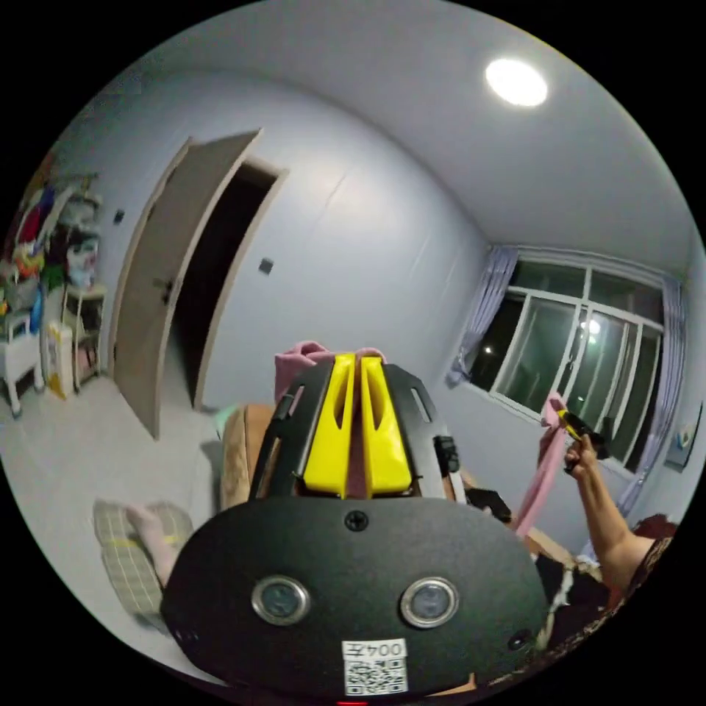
Figure out whether the spot at (276, 539) or the spot at (542, 407) is nearer the camera.
Options: the spot at (542, 407) | the spot at (276, 539)
the spot at (276, 539)

